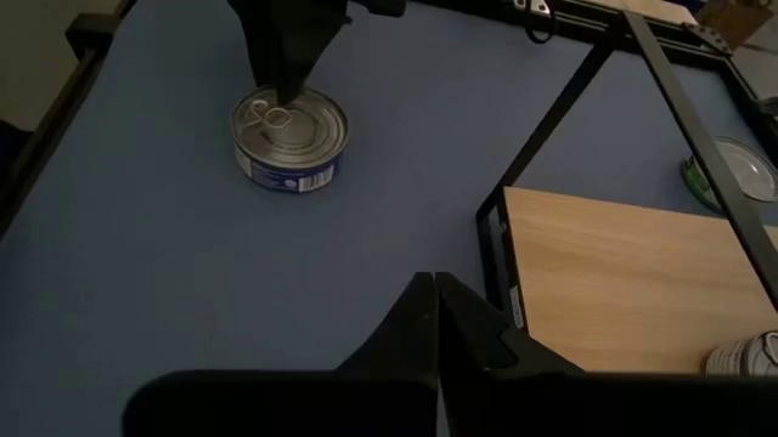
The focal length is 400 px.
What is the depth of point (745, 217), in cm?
12.3
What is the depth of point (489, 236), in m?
0.317
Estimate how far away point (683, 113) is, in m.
0.145
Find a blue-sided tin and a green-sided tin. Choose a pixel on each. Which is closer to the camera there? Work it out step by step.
Blue-sided tin: pixel (293, 137), depth ≈ 28.9 cm
Green-sided tin: pixel (751, 169), depth ≈ 40.1 cm
Comparison: 28.9 < 40.1
Answer: blue-sided tin
